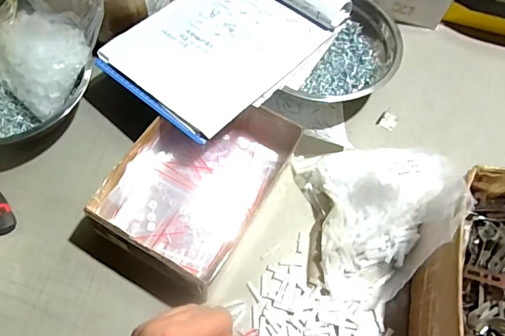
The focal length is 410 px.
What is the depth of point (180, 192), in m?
0.505
